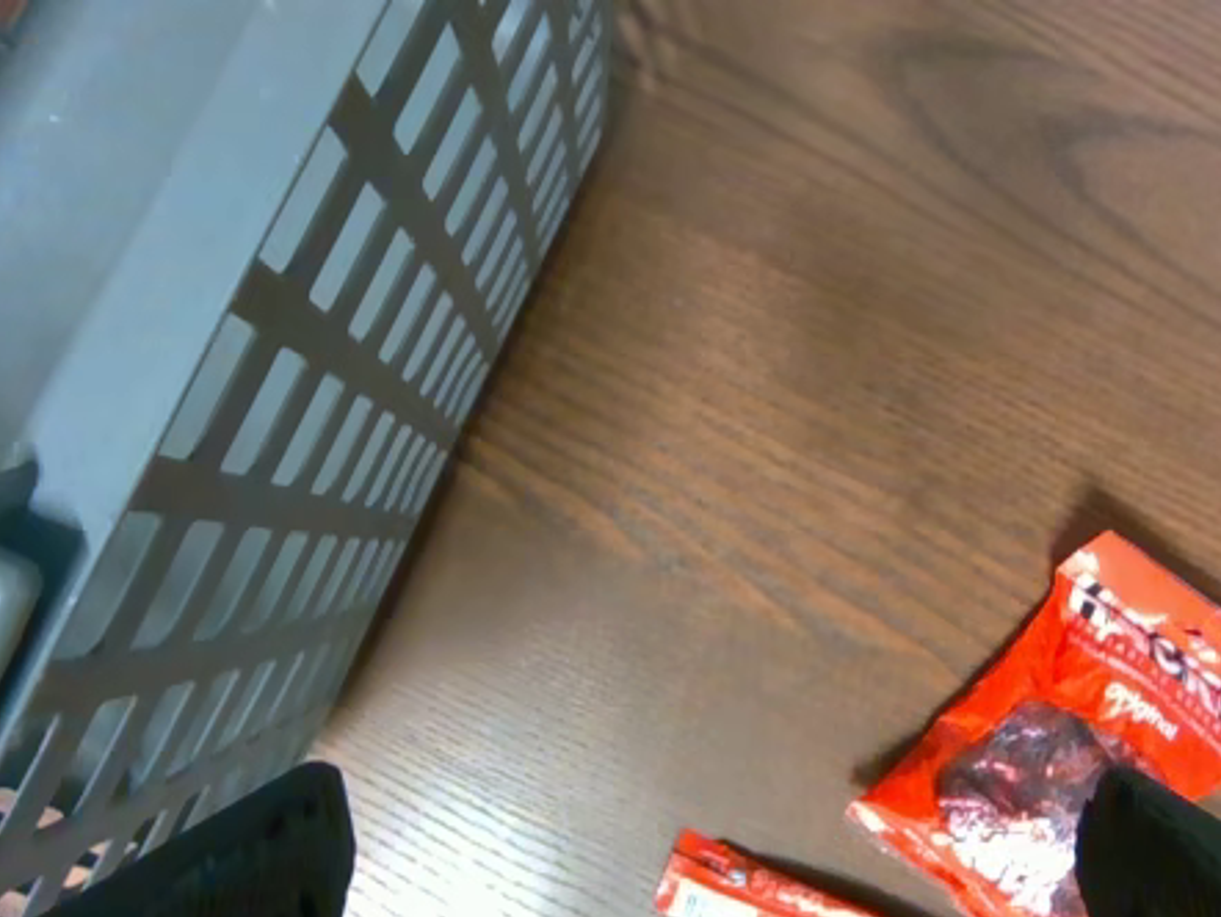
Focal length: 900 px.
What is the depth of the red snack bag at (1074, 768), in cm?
35.9
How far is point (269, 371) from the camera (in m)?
0.168
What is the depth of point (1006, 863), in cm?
34.2
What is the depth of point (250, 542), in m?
0.192
